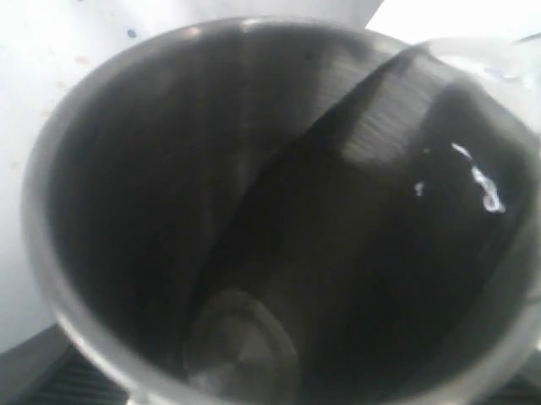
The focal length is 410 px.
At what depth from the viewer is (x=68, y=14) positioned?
41.7 cm

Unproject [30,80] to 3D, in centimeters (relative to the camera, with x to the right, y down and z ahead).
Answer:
(-25.0, -10.8, 43.9)

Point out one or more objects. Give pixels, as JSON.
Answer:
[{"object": "tumbler", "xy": [254, 218]}]

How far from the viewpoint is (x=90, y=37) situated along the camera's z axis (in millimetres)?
436

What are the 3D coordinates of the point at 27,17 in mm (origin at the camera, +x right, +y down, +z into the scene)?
(-233, -161, 404)

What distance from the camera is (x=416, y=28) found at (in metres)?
0.392

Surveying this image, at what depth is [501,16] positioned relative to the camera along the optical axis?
0.332m

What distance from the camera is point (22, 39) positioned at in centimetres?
41.4

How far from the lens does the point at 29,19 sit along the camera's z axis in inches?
16.00

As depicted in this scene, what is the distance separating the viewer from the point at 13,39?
0.411 metres

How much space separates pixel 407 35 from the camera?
39.6cm
